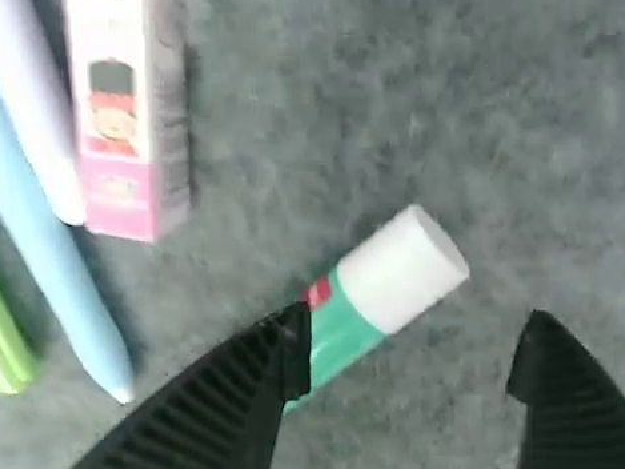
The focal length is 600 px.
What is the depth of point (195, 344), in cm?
15.3
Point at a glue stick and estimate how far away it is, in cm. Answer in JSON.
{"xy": [372, 291], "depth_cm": 12.7}
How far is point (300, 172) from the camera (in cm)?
13.4
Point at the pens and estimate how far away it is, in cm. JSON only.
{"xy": [5, 193], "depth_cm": 12.9}
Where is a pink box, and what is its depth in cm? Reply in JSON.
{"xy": [120, 153], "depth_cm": 12.1}
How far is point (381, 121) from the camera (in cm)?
12.9
